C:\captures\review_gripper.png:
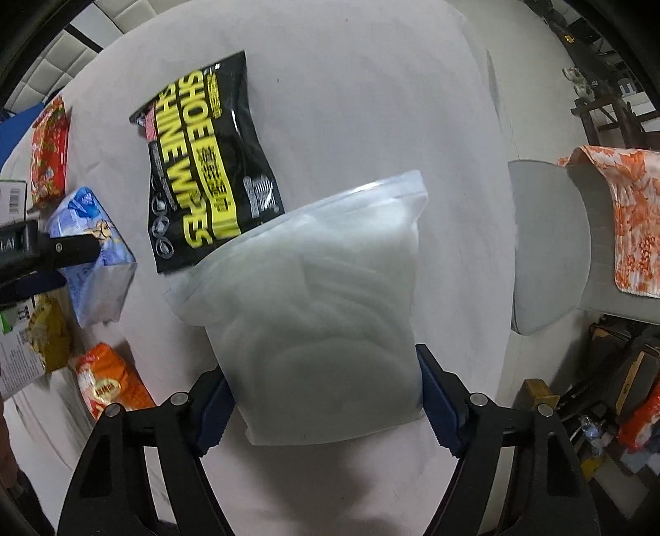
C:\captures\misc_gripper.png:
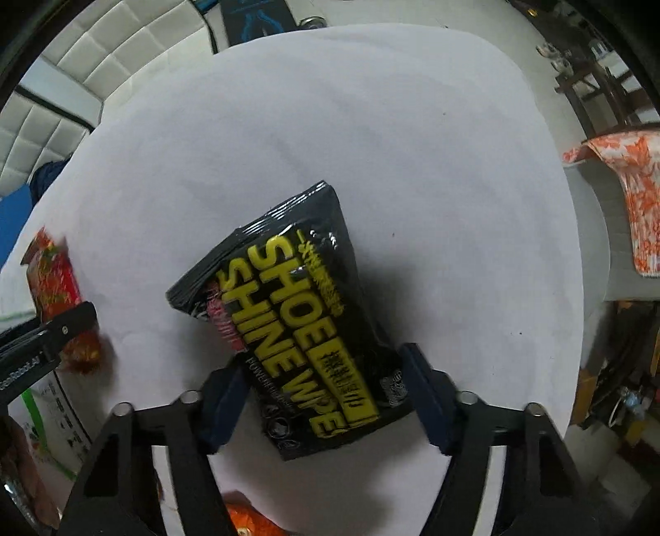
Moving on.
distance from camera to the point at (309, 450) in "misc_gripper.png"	10.6cm.
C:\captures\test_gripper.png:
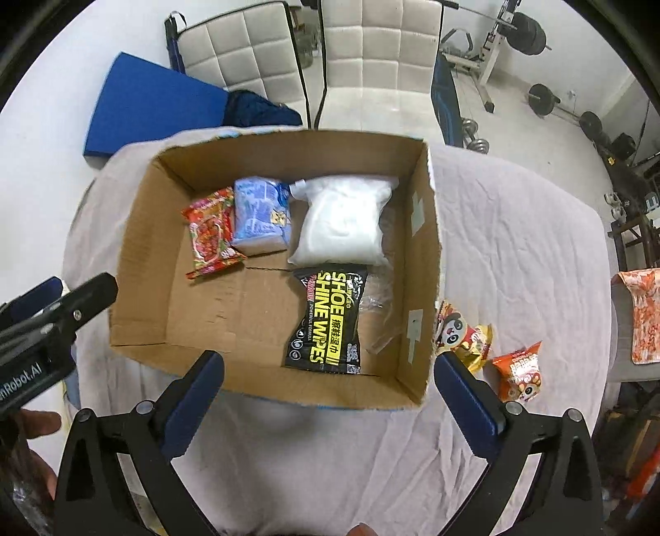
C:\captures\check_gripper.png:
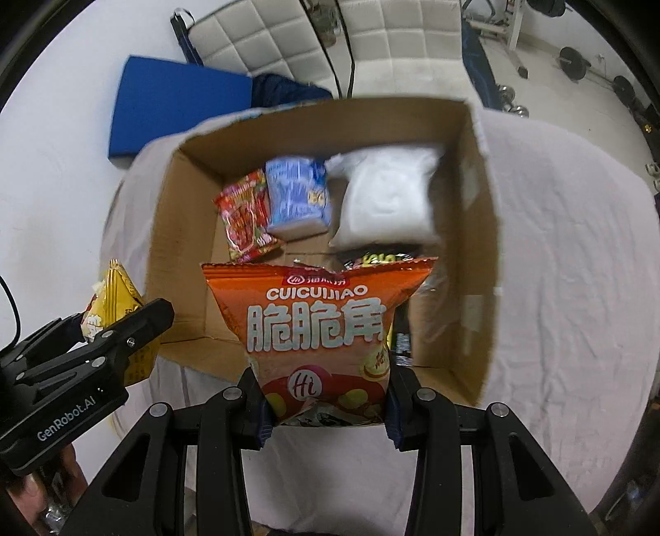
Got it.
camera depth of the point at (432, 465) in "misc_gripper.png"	12.1cm.
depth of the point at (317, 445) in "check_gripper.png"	25.5cm.
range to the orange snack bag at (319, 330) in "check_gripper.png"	7.3cm.
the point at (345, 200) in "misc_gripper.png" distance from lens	11.0cm.
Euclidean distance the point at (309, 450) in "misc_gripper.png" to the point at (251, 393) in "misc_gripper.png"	4.1cm.
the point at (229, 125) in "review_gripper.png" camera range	9.8cm.
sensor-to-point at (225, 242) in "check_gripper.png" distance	31.8cm.
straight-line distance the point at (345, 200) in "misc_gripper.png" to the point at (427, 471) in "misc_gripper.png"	17.1cm.
